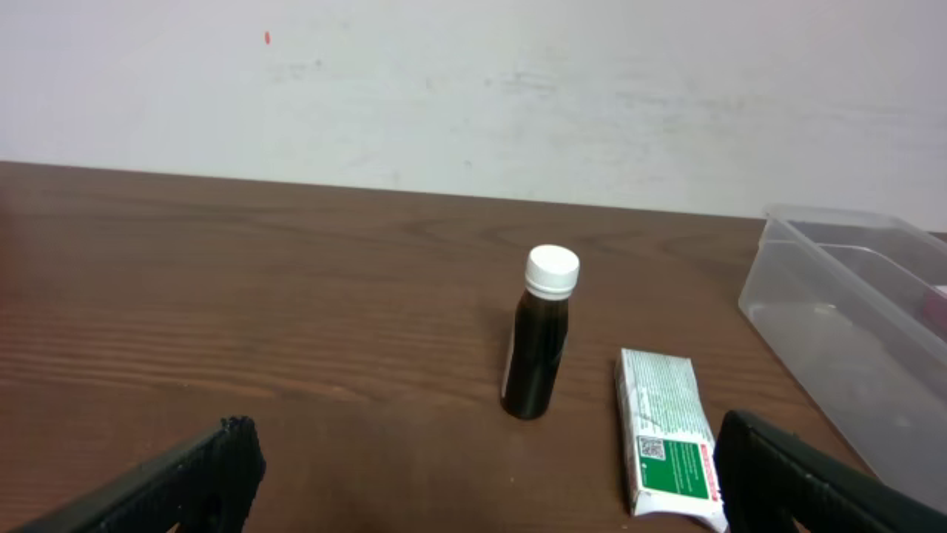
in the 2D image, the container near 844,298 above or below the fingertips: above
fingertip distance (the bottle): 19.0 cm
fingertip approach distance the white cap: 17.4 cm
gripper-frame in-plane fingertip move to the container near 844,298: right 25.3 cm, down 9.1 cm
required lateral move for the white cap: right
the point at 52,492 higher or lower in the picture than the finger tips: lower
